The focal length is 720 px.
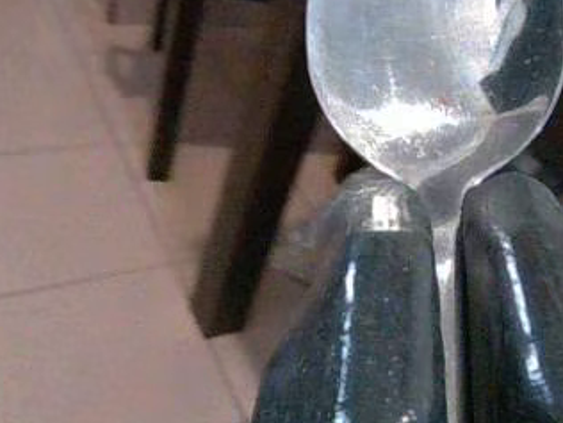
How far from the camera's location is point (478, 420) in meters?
0.069

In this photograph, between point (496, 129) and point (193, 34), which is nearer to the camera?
point (496, 129)

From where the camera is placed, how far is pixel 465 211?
8.4cm

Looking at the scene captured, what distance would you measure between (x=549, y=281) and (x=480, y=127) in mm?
45

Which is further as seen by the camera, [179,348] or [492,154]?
[179,348]

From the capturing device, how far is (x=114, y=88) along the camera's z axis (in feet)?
4.414

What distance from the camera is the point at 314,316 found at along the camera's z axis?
6.7cm

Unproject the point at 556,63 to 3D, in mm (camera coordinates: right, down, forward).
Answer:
(42, -22, 104)

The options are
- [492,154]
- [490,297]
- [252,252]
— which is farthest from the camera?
[252,252]

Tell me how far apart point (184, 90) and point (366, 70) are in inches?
39.58

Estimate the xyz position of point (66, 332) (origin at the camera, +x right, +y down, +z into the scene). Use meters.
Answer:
(-0.268, 0.152, 0.968)

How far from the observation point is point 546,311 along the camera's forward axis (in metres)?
0.063

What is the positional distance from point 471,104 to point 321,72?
2.5 cm

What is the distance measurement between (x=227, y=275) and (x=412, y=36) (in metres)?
0.824

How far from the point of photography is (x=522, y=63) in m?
0.105

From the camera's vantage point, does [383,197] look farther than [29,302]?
No

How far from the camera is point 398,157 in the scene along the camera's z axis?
0.108m

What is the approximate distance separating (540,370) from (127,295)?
0.999 metres

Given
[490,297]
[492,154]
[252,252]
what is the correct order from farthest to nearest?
[252,252], [492,154], [490,297]

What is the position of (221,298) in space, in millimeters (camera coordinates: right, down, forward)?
(-74, 111, 955)

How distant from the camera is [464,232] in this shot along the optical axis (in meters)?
0.083

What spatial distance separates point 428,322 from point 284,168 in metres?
0.753

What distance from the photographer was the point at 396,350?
0.202 feet
